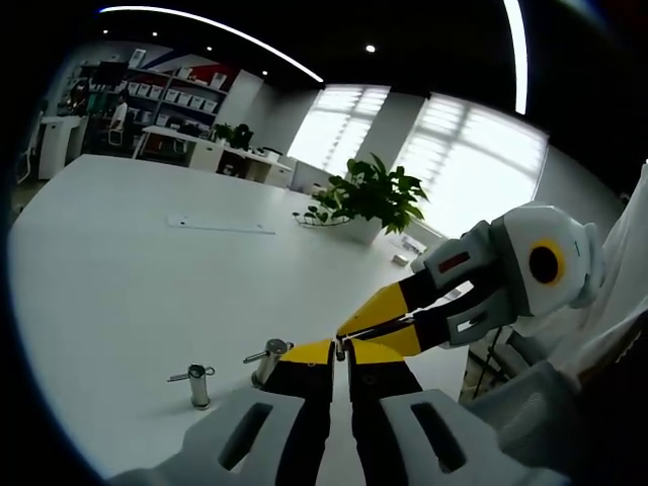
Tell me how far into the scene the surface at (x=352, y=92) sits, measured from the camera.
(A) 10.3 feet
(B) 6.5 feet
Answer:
A
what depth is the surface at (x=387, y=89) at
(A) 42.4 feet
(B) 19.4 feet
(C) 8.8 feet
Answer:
C
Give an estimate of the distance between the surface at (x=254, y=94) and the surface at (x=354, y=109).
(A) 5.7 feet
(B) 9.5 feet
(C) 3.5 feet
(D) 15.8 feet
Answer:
B
